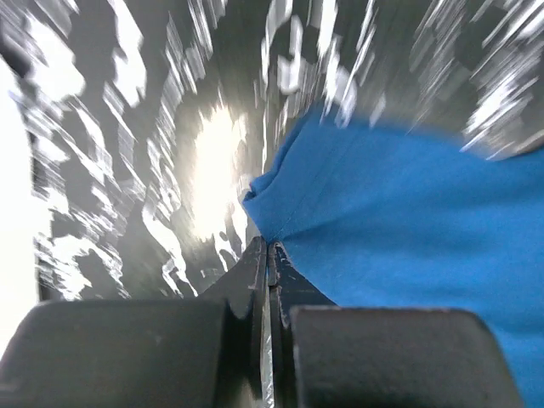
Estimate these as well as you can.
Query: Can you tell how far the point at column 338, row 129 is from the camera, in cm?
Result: 23.1 cm
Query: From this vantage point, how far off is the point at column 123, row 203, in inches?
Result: 10.3 in
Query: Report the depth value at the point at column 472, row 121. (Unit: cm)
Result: 22.3 cm
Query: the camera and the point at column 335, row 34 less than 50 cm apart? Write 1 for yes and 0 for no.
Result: 1
